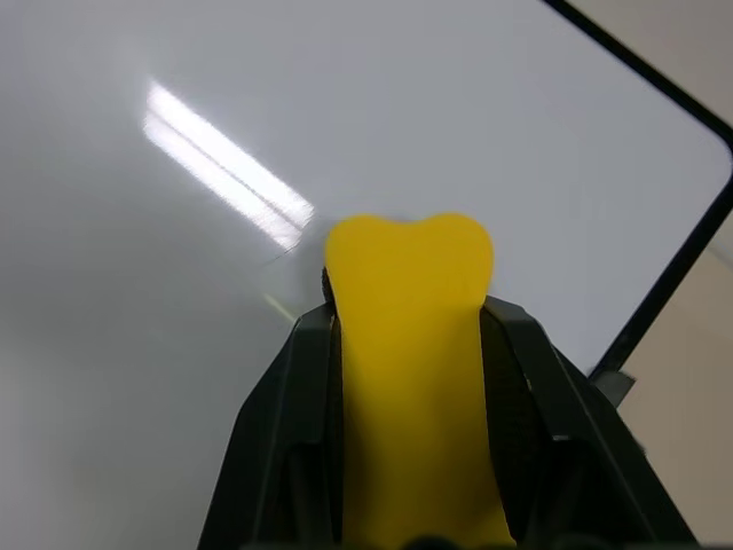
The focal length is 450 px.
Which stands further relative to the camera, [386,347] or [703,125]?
[703,125]

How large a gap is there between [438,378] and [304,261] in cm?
4.1

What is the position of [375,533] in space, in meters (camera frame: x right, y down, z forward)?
(0.003, 0.045, 0.078)

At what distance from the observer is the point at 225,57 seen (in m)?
0.111

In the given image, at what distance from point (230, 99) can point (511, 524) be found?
0.107m

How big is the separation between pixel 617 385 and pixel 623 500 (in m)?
0.056

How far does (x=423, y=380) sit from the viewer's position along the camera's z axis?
85 mm

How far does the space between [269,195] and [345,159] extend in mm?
20

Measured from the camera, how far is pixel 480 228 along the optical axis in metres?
0.096

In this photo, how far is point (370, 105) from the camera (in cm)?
11.4

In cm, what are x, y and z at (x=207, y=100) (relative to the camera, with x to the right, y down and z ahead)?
(-3.7, -4.2, 10.9)

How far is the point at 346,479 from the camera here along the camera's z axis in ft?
0.265

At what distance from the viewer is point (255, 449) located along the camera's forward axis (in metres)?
0.062

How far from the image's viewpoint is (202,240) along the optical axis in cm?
10.3

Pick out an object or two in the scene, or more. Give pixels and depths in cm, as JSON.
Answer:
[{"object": "eraser", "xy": [414, 343], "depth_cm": 8.7}]

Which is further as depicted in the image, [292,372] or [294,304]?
[294,304]

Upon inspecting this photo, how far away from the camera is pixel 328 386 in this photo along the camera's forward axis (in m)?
0.067
